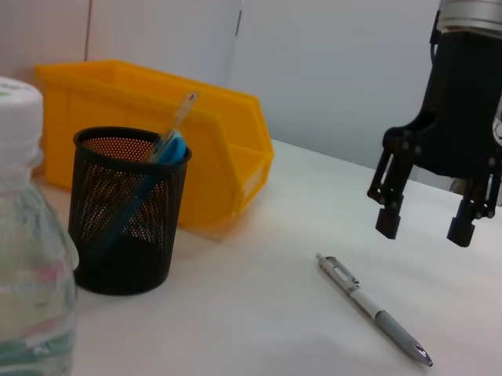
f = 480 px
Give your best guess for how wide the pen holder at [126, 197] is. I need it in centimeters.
It's about 7.5 cm across.
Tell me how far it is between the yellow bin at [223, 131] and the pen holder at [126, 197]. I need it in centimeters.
My estimate is 13.3 cm.
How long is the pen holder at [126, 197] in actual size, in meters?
I'd say 0.128 m.
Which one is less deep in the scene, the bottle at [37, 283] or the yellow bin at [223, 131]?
Closer: the bottle
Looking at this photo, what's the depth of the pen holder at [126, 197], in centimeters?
Depth: 32.0 cm.
